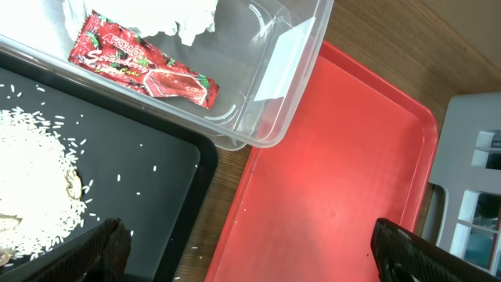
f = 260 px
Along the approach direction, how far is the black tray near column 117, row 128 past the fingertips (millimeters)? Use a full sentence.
The fingertips would draw even with the black tray near column 117, row 128 after a forward move of 158 millimeters.

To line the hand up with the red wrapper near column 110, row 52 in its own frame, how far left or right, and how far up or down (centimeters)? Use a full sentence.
Aligning the claw with the red wrapper near column 110, row 52 in the end effector's frame takes 13.1 centimeters left and 4.4 centimeters up.

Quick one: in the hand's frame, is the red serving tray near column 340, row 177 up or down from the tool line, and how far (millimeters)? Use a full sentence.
The up/down move of the end effector in its own frame that lines it up with the red serving tray near column 340, row 177 is 127 millimeters down.

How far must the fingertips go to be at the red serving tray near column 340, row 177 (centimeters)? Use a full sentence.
The Euclidean distance from the gripper fingertips to the red serving tray near column 340, row 177 is 28.5 centimeters.

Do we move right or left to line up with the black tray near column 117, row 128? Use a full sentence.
To center on the black tray near column 117, row 128, the arm must translate left.

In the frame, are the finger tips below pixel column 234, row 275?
No.

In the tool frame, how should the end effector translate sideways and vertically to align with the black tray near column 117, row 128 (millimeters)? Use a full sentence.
The alignment correction needed for the black tray near column 117, row 128 in the end effector's frame is 130 millimeters left and 25 millimeters down.

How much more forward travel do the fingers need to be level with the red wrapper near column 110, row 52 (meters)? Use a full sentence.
To be level with the red wrapper near column 110, row 52, the gripper must still advance 0.178 meters.

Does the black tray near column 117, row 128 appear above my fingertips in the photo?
Yes.

